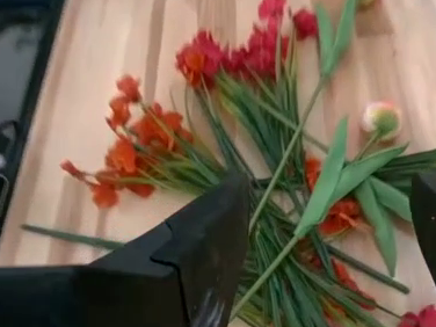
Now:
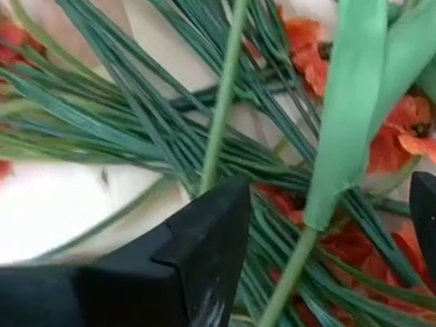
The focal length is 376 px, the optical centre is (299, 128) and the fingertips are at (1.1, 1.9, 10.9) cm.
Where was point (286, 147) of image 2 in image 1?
[294, 214]
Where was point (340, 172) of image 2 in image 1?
[312, 218]
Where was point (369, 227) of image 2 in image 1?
[319, 250]
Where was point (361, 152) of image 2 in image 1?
[324, 214]
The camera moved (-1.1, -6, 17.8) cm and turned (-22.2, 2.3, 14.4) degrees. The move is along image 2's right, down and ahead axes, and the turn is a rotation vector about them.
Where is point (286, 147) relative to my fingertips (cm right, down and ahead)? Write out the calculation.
In image 1: (294, 214)
Lens distortion: small
With the camera's turn undone = (294, 214) rotated by (22.2, -2.3, -14.4) degrees = (282, 68)
Disparity in y = 68 - 147 = -79 px
Pixels from centre = 68 - 128 = -60 px
Depth = (focal length · move down - pixels from centre · move ahead) / disparity = (376 · (-6) - (-60) · 17.8) / (-79) = (-2256 - (-1068)) / (-79) = -1188 / (-79) = 15.0 cm
Right of the camera = (x - centre x) · depth / focal length = (286 - 299) · 15.0 / 376 = -0.5 cm
Down from the camera = (y - centre y) · depth / focal length = (147 - 128) · 15.0 / 376 = 0.8 cm
From the fingertips = (right, down, depth) - fingertips = (-0.5, 0.8, 15.0) - (1.1, 1.9, 10.9) = (-1.6, -1.1, 4.1) cm
Between the fingers? no
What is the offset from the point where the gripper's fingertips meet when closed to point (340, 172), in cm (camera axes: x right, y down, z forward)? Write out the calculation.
In image 1: (312, 218)
Lens distortion: small
With the camera's turn undone = (312, 218) rotated by (22.2, -2.3, -14.4) degrees = (300, 68)
Disparity in y = 68 - 172 = -104 px
Pixels from centre = 68 - 128 = -60 px
Depth = (focal length · move down - pixels from centre · move ahead) / disparity = (376 · (-6) - (-60) · 17.8) / (-104) = (-2256 - (-1068)) / (-104) = -1188 / (-104) = 11.4 cm
Right of the camera = (x - centre x) · depth / focal length = (340 - 299) · 11.4 / 376 = 1.2 cm
Down from the camera = (y - centre y) · depth / focal length = (172 - 128) · 11.4 / 376 = 1.3 cm
From the fingertips = (right, down, depth) - fingertips = (1.2, 1.3, 11.4) - (1.1, 1.9, 10.9) = (0.1, -0.6, 0.5) cm
Between the fingers? maybe
